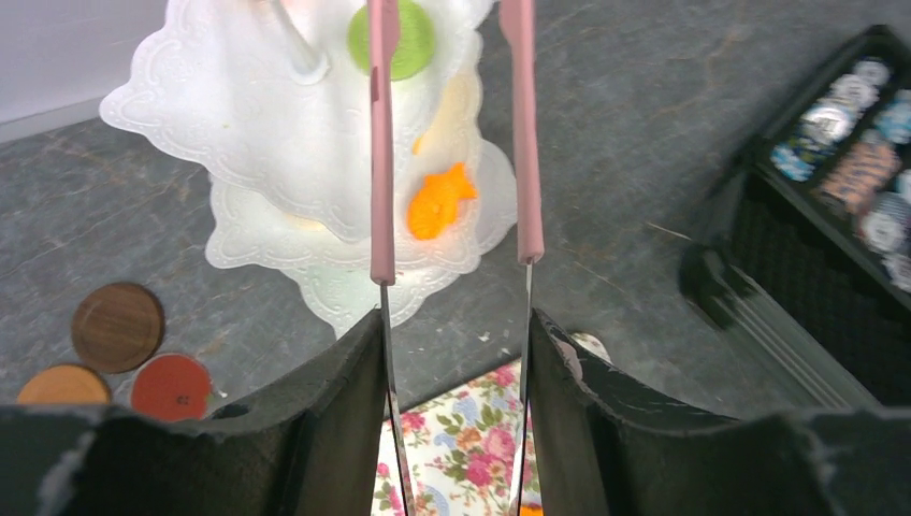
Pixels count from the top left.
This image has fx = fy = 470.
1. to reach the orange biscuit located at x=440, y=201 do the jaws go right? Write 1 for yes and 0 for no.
0
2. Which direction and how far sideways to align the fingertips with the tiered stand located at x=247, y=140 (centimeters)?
10.3 to the left
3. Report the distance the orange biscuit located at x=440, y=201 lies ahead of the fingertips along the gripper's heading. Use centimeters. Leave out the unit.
16.9
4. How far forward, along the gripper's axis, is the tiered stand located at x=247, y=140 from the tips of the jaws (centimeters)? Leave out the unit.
11.0
